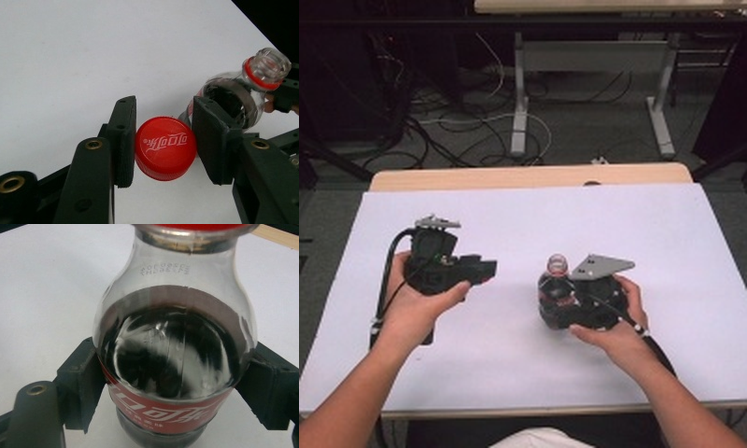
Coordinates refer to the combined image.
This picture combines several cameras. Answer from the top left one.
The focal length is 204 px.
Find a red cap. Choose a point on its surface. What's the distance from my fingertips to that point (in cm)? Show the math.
Where the fingertips would meet: pixel (168, 115), depth ≈ 11.2 cm
Red cap: pixel (164, 148), depth ≈ 9.6 cm
Ahead = object depth - fingertip depth = 9.6 - 11.2 = -1.6 cm
Right of the fingertips ≈ -0.3 cm
Down from the fingertips ≈ 1.5 cm
Distance = sqrt(ahead^2 + right^2 + down^2) = sqrt((-1.6)^2 + (-0.3)^2 + 1.5^2) = 2.2 cm
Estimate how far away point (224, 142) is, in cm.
8.0
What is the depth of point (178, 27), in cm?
40.2
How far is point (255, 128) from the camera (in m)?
0.346
